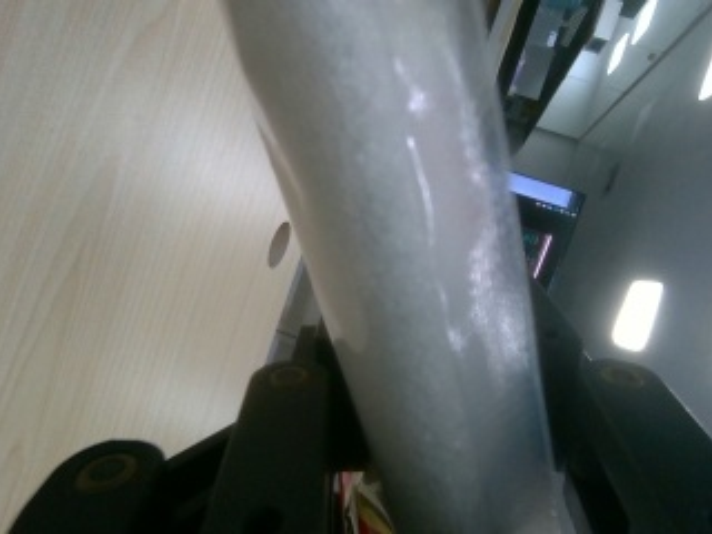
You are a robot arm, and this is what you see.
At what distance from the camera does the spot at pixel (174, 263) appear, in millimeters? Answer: The range from the camera to the spot at pixel (174, 263) is 318 millimeters.
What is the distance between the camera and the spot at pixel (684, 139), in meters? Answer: The z-distance from the camera to the spot at pixel (684, 139) is 3.369 meters.
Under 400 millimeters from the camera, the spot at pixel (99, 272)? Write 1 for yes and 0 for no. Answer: 1
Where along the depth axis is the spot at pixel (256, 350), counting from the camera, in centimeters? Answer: The camera sees the spot at pixel (256, 350) at a depth of 54.2 centimeters.
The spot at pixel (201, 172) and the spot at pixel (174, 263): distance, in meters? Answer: Measured in 3D, the distance from the spot at pixel (201, 172) to the spot at pixel (174, 263) is 0.061 meters.
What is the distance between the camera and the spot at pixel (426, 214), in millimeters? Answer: In this image, the depth of the spot at pixel (426, 214) is roughly 65 millimeters.
